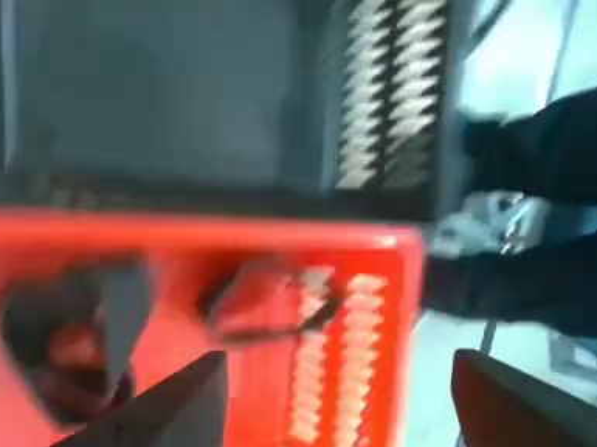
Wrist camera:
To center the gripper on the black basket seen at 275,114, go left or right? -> Left
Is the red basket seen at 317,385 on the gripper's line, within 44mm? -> No
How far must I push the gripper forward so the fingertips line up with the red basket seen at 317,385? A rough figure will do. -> 90mm
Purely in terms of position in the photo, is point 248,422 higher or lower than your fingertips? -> Lower
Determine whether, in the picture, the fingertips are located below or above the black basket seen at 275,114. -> Below
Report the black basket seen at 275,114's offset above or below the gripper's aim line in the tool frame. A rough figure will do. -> Up: 51mm
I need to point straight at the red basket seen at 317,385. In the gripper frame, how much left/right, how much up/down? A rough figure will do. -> Left: 4mm, then down: 58mm
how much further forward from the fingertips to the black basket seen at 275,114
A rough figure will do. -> 115mm
